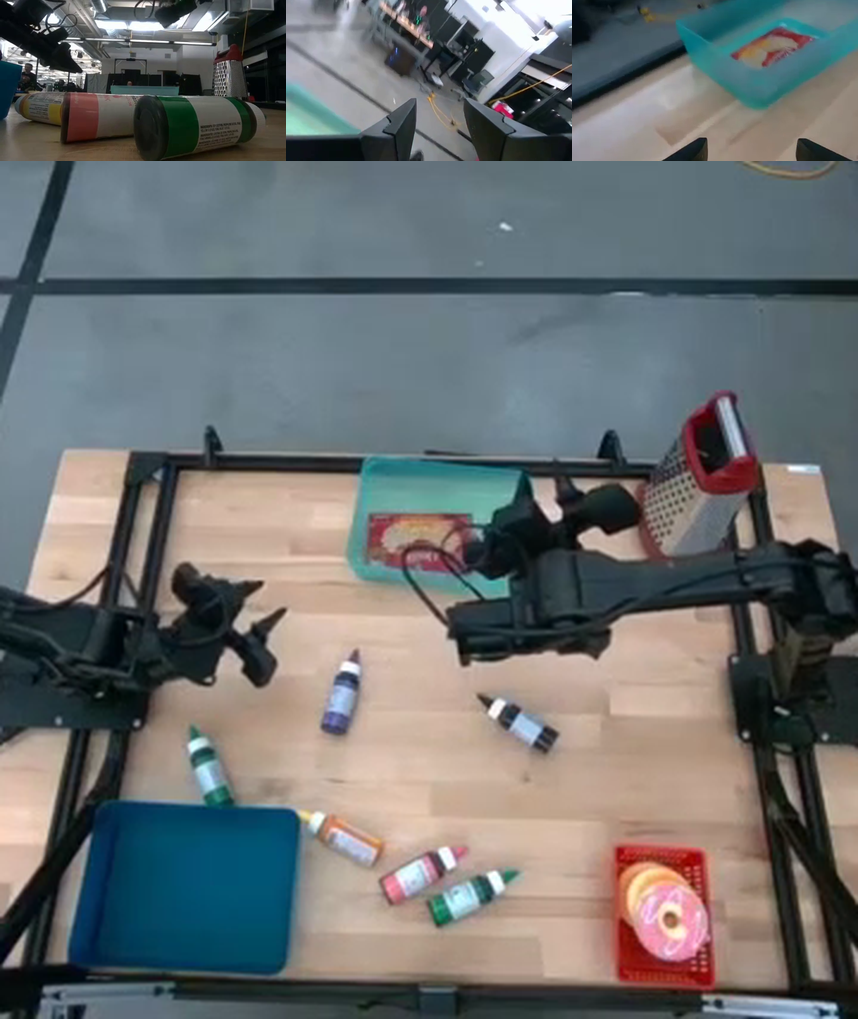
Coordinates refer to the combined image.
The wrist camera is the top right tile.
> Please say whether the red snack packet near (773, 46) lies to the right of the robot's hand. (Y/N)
Y.
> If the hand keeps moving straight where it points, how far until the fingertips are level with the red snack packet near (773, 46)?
About 0.266 metres along the axis.
